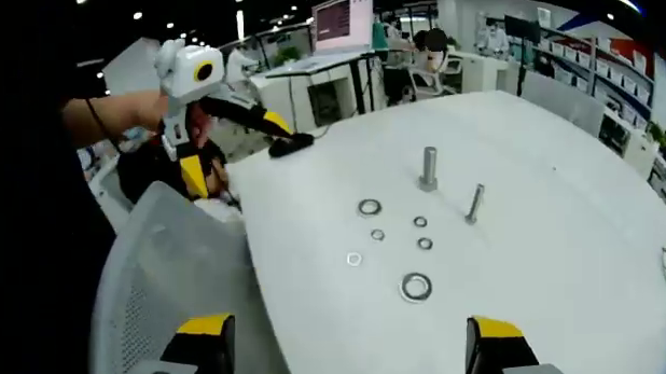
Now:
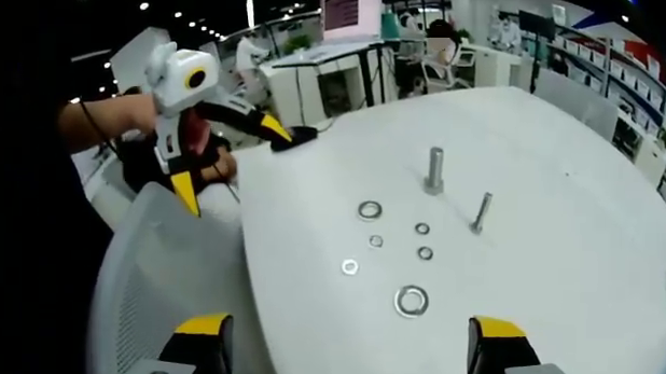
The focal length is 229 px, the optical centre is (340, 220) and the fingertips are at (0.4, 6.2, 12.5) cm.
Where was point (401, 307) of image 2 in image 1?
[405, 292]
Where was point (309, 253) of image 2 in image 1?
[313, 248]
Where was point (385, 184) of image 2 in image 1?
[382, 184]
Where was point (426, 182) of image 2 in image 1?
[421, 180]
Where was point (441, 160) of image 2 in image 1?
[434, 158]
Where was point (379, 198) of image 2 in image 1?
[378, 197]
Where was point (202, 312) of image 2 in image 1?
[204, 312]
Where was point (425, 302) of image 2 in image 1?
[428, 288]
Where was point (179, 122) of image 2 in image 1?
[186, 113]
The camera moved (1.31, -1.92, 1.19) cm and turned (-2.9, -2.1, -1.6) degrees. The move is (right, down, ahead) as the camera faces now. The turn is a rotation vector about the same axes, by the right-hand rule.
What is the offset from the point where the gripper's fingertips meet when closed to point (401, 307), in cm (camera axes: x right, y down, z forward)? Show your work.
Same point in image 1: (405, 292)
Lens distortion: small
With the camera's turn undone = (405, 292) rotated by (2.9, 2.1, 1.6) degrees = (411, 282)
Disparity in y = 282 - 307 = -25 px
Pixels from centre = 282 - 220 = 62 px
Depth = (focal length × move down - pixels from centre × move ahead) / disparity = (229 × (-1.92) - 62 × 1.19) / (-25) = (-439.68 - 73.78) / (-25) = -513.46 / (-25) = 20.5 cm
Right of the camera ≈ 5.9 cm
Down from the camera ≈ 8.4 cm
Offset = (right, down, depth) - fingertips = (5.9, 8.4, 20.5) - (0.4, 6.2, 12.5) = (5.5, 2.2, 8.0) cm
Is that point where the fingertips would close? no
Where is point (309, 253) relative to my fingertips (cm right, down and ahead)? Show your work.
Same point in image 1: (313, 248)
Lens distortion: small
With the camera's turn undone = (313, 248) rotated by (2.9, 2.1, 1.6) degrees = (321, 236)
Disparity in y = 236 - 253 = -17 px
Pixels from centre = 236 - 220 = 16 px
Depth = (focal length × move down - pixels from centre × move ahead) / disparity = (229 × (-1.92) - 16 × 1.19) / (-17) = (-439.68 - 19.04) / (-17) = -458.72 / (-17) = 27.0 cm
Right of the camera = (x - centre x) × depth / focal length = (309 - 340) × 27.0 / 229 = -3.7 cm
Down from the camera = (y - centre y) × depth / focal length = (253 - 220) × 27.0 / 229 = 3.9 cm
Offset = (right, down, depth) - fingertips = (-3.7, 3.9, 27.0) - (0.4, 6.2, 12.5) = (-4.1, -2.3, 14.5) cm
Is that point where the fingertips would close? no
